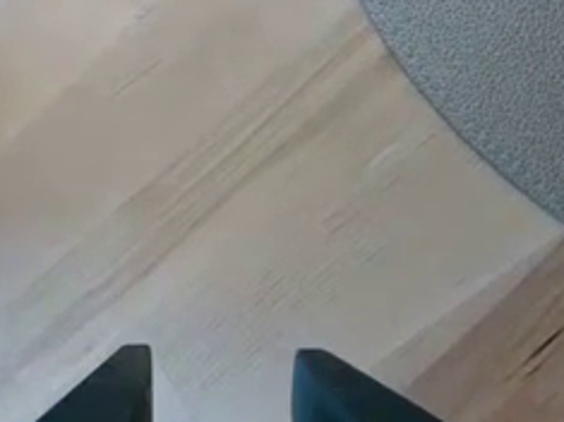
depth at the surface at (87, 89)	10.3 in.
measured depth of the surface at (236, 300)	9.5 in.
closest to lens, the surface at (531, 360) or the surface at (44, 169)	The surface at (531, 360).
